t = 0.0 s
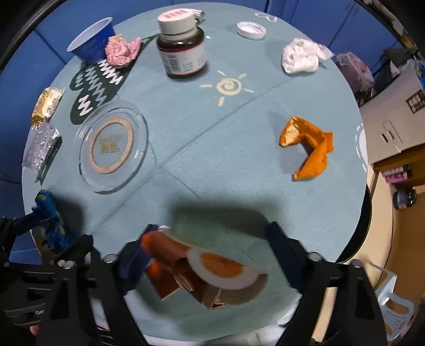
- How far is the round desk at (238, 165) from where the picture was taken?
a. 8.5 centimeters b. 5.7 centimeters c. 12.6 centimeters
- c. 12.6 centimeters
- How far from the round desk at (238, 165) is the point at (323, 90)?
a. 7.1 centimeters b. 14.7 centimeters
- b. 14.7 centimeters
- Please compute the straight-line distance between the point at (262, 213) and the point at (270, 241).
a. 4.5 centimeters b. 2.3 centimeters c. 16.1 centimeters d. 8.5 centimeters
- b. 2.3 centimeters
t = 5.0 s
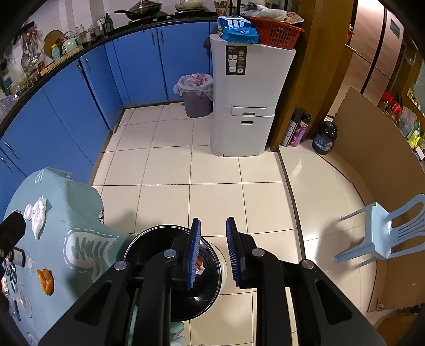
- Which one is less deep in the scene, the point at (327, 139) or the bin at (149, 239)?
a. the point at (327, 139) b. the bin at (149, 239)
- b. the bin at (149, 239)
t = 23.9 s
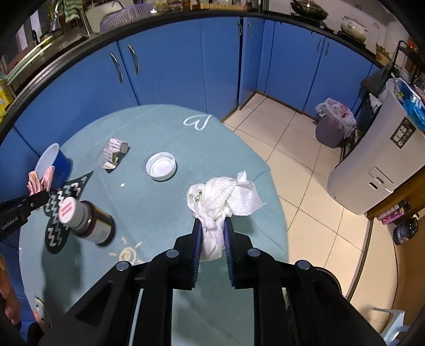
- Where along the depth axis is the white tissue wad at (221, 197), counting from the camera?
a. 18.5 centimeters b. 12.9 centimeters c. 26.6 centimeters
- b. 12.9 centimeters
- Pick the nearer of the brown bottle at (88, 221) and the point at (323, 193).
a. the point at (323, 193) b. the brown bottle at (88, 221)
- b. the brown bottle at (88, 221)
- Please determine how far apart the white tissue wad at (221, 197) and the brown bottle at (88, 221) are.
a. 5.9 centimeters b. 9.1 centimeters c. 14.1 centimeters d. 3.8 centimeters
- c. 14.1 centimeters
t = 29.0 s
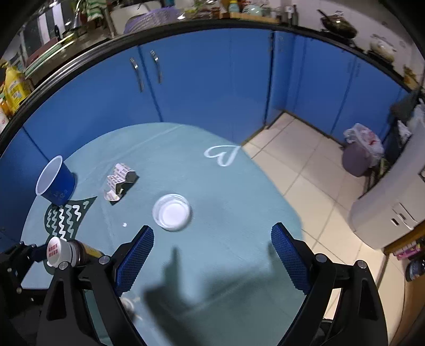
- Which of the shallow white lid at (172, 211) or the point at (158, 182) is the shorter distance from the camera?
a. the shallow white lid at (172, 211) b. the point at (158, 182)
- a. the shallow white lid at (172, 211)
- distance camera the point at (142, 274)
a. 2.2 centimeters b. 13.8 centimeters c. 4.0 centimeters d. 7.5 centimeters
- b. 13.8 centimeters
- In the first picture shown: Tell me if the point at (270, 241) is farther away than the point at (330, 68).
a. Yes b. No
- b. No
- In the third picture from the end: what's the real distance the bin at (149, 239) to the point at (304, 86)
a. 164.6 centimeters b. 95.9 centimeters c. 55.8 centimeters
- b. 95.9 centimeters
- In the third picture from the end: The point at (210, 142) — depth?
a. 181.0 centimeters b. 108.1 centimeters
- b. 108.1 centimeters
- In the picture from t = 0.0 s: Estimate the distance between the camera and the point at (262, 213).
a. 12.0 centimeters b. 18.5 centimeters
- a. 12.0 centimeters
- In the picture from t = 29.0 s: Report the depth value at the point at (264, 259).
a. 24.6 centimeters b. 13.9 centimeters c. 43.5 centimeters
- b. 13.9 centimeters
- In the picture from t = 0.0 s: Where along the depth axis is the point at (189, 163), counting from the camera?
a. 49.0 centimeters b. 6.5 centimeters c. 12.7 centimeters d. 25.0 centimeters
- c. 12.7 centimeters
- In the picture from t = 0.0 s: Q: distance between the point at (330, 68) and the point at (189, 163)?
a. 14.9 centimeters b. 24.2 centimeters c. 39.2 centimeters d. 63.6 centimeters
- b. 24.2 centimeters
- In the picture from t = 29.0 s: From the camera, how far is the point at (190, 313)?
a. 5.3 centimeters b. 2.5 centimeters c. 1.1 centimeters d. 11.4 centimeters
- d. 11.4 centimeters
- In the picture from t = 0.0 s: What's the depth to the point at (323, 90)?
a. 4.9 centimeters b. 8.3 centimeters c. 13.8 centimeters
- c. 13.8 centimeters
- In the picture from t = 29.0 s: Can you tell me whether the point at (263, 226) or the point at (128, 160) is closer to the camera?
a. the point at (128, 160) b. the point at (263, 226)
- b. the point at (263, 226)
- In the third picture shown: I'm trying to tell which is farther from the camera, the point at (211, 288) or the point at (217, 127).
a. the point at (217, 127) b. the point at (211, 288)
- a. the point at (217, 127)
